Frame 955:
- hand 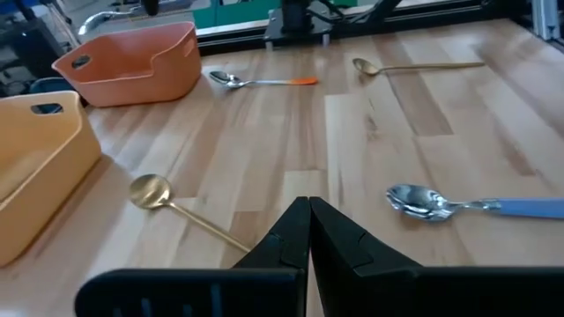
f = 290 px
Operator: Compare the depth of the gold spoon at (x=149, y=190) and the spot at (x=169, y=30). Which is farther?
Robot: the spot at (x=169, y=30)
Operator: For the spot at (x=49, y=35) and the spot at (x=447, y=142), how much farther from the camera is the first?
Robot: 2.678 m
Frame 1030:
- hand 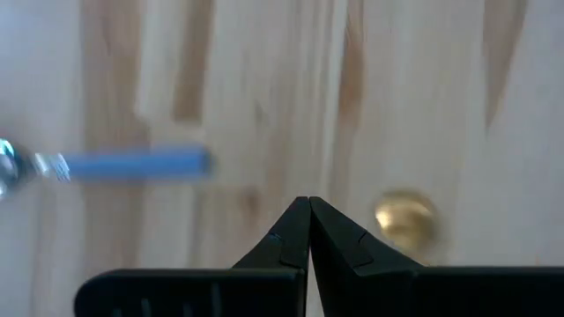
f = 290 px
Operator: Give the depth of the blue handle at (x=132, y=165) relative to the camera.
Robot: 0.184 m
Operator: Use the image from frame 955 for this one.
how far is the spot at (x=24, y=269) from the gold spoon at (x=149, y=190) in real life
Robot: 0.124 m
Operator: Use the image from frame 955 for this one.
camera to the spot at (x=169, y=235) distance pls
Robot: 0.258 m
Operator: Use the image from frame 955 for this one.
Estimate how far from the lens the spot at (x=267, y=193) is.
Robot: 0.278 m
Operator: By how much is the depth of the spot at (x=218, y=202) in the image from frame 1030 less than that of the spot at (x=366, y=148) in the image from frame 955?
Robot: 0.113 m
